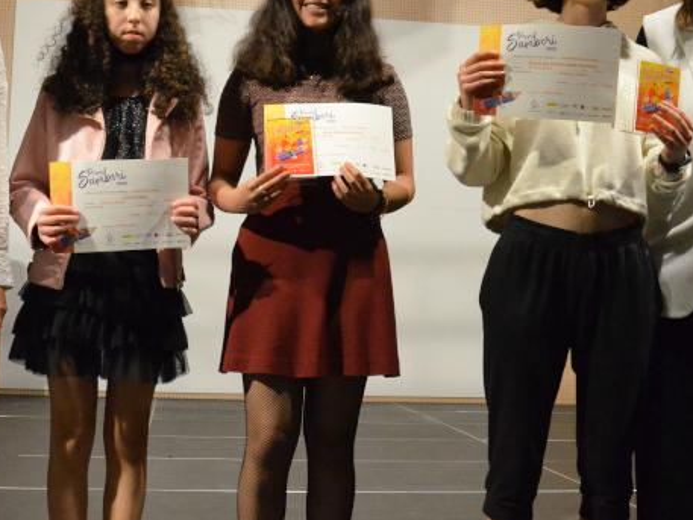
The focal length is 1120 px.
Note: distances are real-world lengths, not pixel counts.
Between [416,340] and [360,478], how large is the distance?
298 centimetres

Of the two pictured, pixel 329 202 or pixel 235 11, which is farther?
pixel 235 11

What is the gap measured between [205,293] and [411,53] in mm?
2100

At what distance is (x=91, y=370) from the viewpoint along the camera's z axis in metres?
2.18

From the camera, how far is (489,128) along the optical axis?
6.68ft

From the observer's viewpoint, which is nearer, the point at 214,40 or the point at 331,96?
the point at 331,96

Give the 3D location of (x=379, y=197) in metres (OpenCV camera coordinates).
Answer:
(0.06, -0.12, 2.13)

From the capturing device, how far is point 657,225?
198cm

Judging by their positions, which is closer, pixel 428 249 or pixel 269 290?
pixel 269 290

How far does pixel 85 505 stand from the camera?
2.26 meters

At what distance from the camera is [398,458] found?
5.14 metres

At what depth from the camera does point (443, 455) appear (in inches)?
208

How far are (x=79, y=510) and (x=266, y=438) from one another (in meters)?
0.42

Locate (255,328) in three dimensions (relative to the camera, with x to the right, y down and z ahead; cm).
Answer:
(-17, 13, 214)

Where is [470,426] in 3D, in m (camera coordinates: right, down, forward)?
(0.72, 0.96, 6.49)

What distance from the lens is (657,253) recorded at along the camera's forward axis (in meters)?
1.98

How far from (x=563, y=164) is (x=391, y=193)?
0.33 metres

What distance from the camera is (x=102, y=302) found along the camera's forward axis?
221cm

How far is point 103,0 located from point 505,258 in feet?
3.15

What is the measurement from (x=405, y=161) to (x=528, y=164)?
284mm

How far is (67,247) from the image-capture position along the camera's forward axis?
214cm
